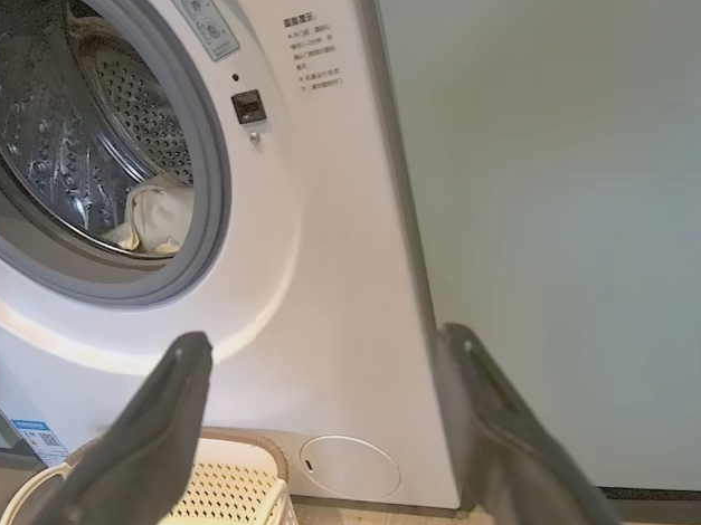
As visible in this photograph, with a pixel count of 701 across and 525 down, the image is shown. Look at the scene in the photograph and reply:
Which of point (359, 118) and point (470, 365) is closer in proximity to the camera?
point (470, 365)

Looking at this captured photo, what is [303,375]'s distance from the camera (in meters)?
0.520

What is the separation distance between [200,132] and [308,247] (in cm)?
12.1

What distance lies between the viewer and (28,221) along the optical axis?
570 mm

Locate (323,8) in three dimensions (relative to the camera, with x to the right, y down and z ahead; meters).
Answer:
(-0.016, -0.154, 0.333)

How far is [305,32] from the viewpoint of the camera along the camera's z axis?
343mm

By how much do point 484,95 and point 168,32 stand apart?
8.79 inches

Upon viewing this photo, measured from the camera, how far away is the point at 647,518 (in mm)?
562

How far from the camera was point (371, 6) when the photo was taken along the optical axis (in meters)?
0.331

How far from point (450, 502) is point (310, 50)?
474 mm

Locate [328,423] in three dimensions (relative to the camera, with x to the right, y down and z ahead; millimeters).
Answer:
(-23, 165, 550)

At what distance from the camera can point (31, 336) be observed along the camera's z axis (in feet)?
1.944

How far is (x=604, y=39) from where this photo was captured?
1.024ft

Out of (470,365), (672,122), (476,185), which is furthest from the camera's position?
(476,185)

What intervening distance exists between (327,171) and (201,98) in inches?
4.31

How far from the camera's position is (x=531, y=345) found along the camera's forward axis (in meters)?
0.441

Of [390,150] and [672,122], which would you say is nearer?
[672,122]

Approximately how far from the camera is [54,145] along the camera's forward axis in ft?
2.366

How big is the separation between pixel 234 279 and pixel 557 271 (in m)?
0.273

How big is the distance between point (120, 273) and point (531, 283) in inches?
16.02

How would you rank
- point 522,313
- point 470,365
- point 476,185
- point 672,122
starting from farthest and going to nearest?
point 522,313
point 476,185
point 672,122
point 470,365

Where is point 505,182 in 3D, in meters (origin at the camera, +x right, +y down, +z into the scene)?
(0.103, -0.053, 0.370)

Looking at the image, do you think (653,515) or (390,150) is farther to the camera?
(653,515)
